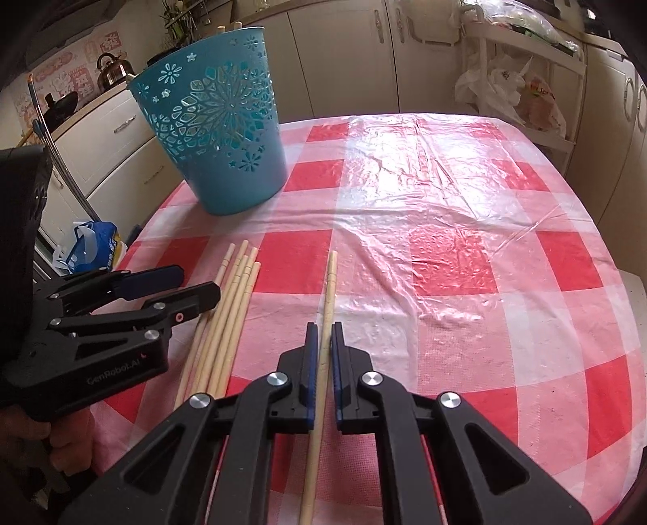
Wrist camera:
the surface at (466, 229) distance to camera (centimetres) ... 16.1
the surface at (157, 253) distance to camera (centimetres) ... 21.3
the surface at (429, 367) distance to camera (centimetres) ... 11.1
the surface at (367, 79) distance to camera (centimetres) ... 73.6
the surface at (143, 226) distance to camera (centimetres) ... 102.6
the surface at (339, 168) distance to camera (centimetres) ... 24.0
